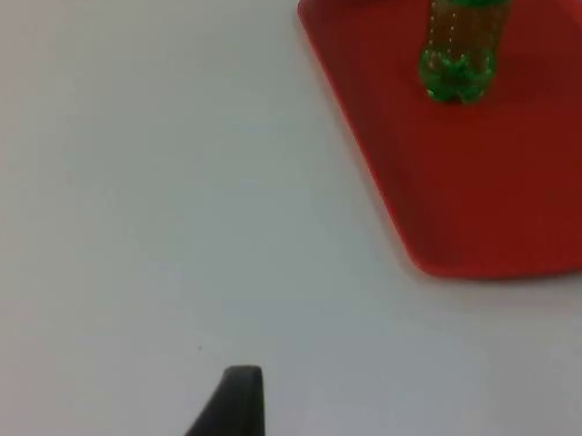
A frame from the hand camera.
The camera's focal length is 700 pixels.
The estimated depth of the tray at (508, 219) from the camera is 51 centimetres.
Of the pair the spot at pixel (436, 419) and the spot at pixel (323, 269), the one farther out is the spot at pixel (323, 269).
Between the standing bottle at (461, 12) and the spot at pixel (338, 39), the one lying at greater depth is the spot at pixel (338, 39).
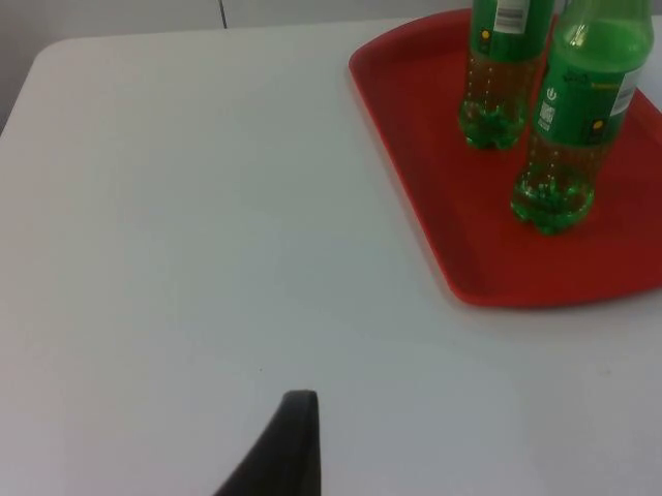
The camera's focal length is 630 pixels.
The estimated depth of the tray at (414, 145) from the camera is 60 centimetres.
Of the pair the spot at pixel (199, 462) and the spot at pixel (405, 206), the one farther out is the spot at pixel (405, 206).
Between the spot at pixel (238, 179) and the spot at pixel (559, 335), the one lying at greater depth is the spot at pixel (238, 179).
